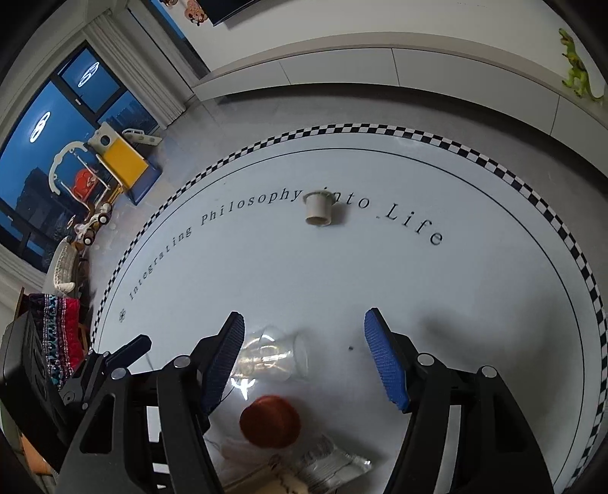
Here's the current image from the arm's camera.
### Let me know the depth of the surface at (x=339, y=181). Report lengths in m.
approx. 0.242 metres

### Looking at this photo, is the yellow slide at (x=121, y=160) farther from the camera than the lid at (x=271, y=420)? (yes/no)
yes

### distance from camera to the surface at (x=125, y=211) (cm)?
approx. 163.9 centimetres

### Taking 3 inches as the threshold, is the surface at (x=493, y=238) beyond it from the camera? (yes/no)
yes

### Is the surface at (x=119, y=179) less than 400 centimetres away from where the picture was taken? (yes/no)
yes

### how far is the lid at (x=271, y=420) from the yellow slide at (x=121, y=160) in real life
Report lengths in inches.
approx. 104.0 inches

